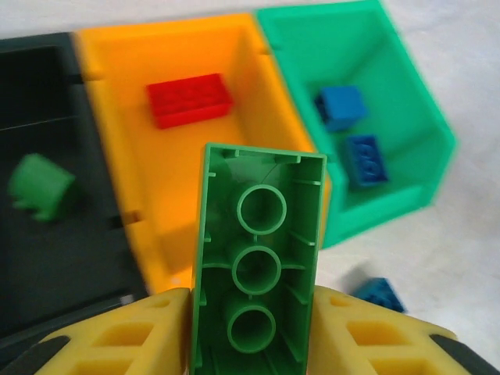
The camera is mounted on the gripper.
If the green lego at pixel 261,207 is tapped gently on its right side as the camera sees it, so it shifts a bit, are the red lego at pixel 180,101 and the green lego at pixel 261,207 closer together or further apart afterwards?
Closer together.
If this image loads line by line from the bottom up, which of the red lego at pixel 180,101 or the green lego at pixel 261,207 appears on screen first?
The green lego.
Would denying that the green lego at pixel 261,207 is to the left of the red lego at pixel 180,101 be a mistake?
No.
